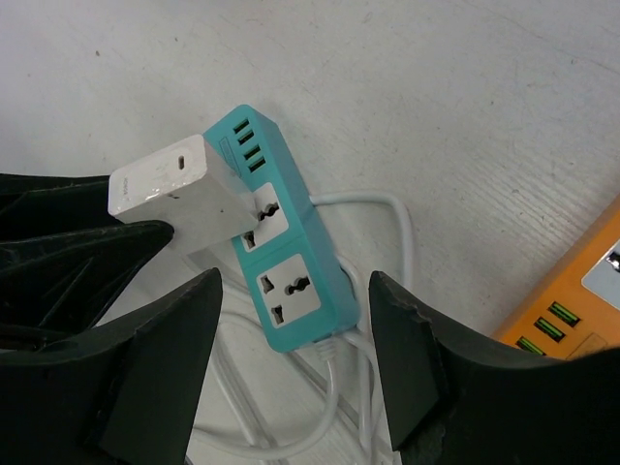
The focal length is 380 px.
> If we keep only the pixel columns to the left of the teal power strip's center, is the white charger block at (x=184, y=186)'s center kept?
yes
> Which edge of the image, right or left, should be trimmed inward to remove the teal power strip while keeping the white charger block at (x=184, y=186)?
right
